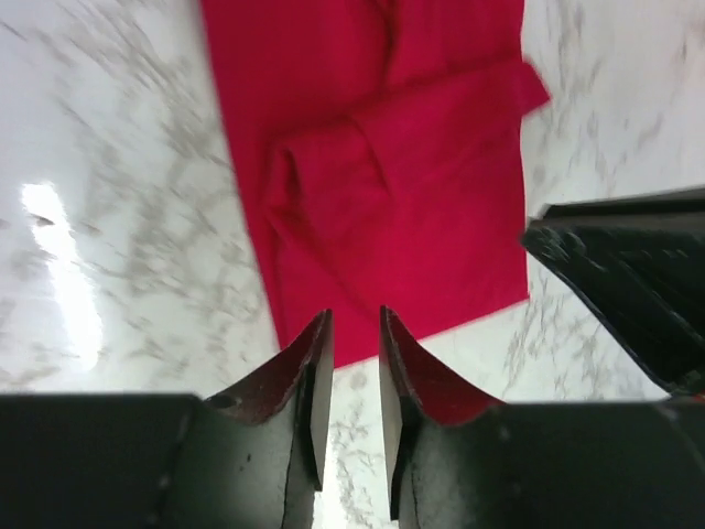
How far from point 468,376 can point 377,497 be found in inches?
4.52

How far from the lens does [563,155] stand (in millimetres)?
317

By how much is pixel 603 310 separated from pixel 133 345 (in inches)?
8.65

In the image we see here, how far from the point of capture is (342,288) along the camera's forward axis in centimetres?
25.3

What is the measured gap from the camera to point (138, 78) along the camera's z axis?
0.191 metres

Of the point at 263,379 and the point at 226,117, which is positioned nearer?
the point at 263,379

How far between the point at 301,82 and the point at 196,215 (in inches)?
3.34

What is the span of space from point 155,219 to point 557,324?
318 millimetres

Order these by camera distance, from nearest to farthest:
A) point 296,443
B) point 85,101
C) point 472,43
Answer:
point 296,443, point 85,101, point 472,43

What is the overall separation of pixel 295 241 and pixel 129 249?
0.265 feet

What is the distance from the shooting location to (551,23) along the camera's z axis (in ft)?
0.922

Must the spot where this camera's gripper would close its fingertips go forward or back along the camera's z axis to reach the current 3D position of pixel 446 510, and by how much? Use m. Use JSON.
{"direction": "back", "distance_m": 0.094}

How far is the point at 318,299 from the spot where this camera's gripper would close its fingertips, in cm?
10.1

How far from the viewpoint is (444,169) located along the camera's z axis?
0.238m

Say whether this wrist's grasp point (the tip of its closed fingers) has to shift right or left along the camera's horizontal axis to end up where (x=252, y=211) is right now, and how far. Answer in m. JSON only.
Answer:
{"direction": "left", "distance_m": 0.054}

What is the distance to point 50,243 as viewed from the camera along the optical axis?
0.631 ft

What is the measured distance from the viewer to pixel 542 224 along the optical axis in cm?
17.9

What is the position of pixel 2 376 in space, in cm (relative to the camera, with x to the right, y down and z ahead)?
(-16.5, 5.1, 19.8)

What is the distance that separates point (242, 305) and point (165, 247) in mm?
51

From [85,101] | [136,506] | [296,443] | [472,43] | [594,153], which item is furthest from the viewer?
[594,153]

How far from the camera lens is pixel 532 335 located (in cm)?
35.3

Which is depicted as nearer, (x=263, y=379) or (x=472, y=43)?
(x=263, y=379)

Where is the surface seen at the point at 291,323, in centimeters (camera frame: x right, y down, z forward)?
(-3.8, 3.3, 24.7)

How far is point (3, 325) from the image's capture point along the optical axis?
19.3cm

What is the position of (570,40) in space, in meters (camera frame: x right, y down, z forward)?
(0.144, -0.154, 0.292)

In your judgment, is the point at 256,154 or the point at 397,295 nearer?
the point at 256,154

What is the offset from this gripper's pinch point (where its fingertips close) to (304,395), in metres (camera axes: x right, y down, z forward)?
(-0.008, 0.005, -0.069)
